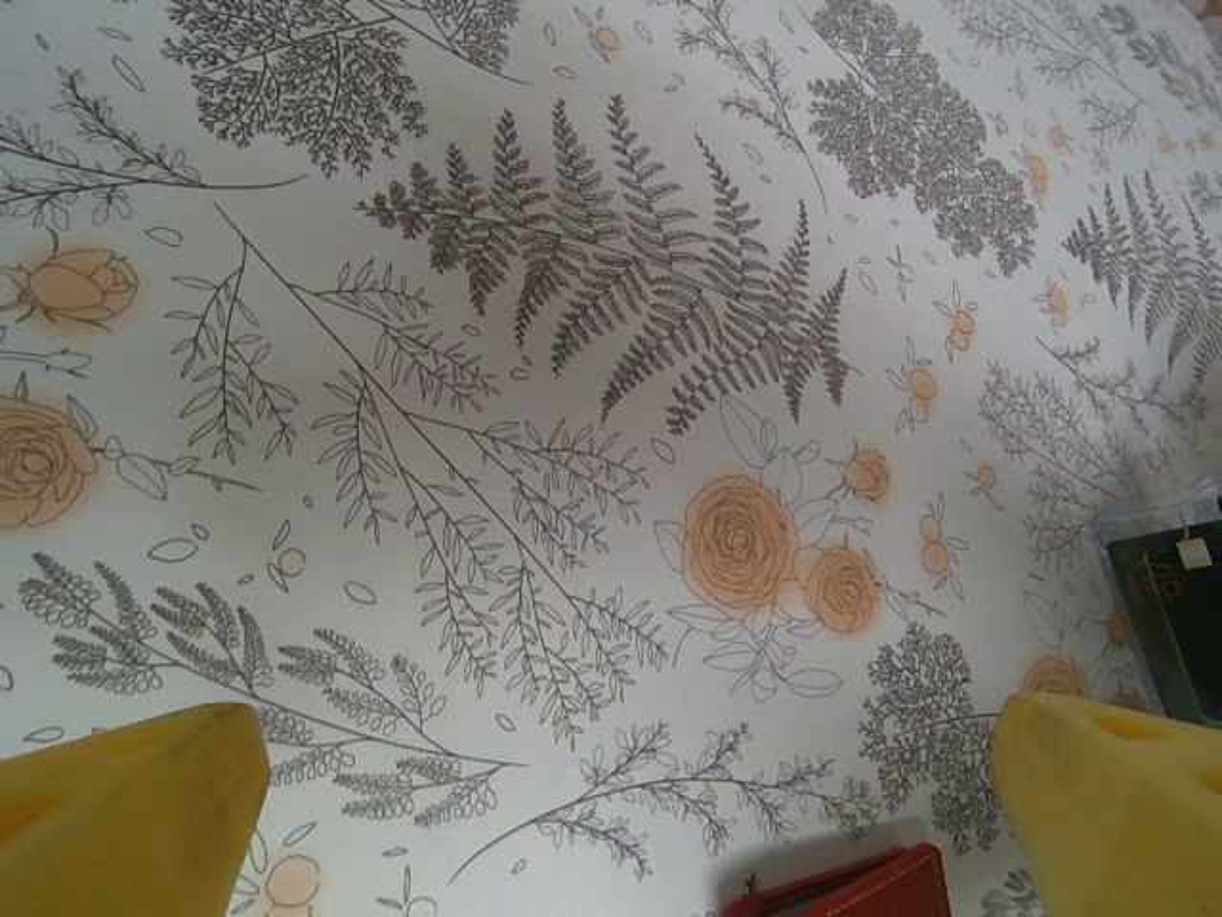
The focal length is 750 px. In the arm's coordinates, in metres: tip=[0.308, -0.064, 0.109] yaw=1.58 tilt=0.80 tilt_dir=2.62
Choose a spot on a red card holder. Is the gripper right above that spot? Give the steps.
Red card holder: pixel (892, 883)
Spot straight below the gripper: (446, 681)
Error right in the picture ≈ 0.124 m
Error up in the picture ≈ -0.060 m
Picture right, in the arm's axes = (cos(yaw), sin(yaw)) = (cos(1.58), sin(1.58)) = (-0.009, 1.000)
Picture up, in the arm's axes = (-sin(yaw), cos(yaw)) = (-1.000, -0.009)
Move = error right × picture right + error up × picture up = 0.124 × (-0.009, 1.000) + (-0.060) × (-1.000, -0.009) = (0.059, 0.125) m
Target = tip + move = (0.308, -0.064) + (0.059, 0.125) = (0.367, 0.061) m
Distance to move = √(0.059² + 0.125²) = 0.138 m
Lined up (within 0.02 m)? 0.138 ≥ 0.02, so no
